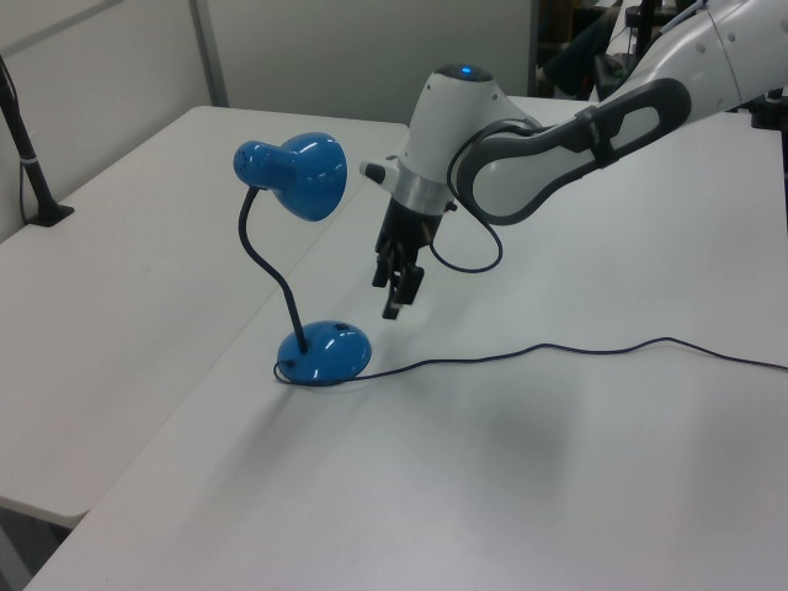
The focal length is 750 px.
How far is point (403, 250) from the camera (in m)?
1.00
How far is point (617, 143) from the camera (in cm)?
80.2
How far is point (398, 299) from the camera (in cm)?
100.8
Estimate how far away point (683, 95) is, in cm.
78.4
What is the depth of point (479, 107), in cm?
89.0
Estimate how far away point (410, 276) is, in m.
0.99
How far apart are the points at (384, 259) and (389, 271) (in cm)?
7.2
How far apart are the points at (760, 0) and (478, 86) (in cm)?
30.3
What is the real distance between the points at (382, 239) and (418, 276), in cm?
12.8
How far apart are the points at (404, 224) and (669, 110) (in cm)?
35.1
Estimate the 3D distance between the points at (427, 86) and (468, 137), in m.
0.08
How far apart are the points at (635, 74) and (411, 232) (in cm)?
33.3
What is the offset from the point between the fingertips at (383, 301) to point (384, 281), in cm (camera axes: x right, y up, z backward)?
0.1, 2.9, -2.4
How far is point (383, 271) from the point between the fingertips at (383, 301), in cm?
4.5
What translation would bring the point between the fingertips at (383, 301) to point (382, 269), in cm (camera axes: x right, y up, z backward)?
-0.2, 4.7, -1.0
